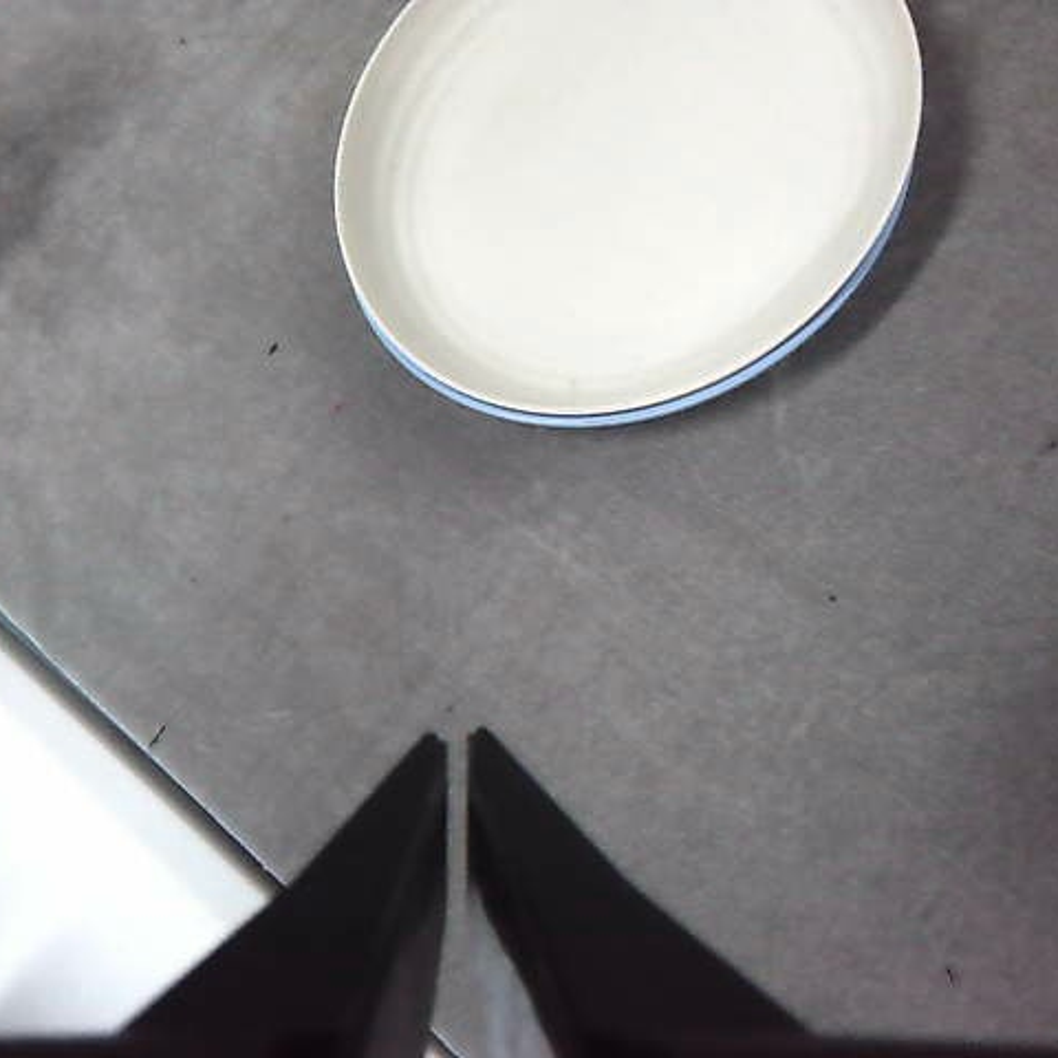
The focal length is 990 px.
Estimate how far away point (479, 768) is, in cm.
11.3
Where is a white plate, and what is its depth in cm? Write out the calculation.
Location: (607, 203)
Edges: (338, 212), (895, 212)
Span in the image = 895 - 338 = 557 px
Actual span ≈ 19.6 cm
Distance = focal length · actual span / span in the image = 990 · 19.6 / 557 = 34.8 cm
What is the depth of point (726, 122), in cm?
35.7
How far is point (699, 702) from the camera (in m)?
0.309
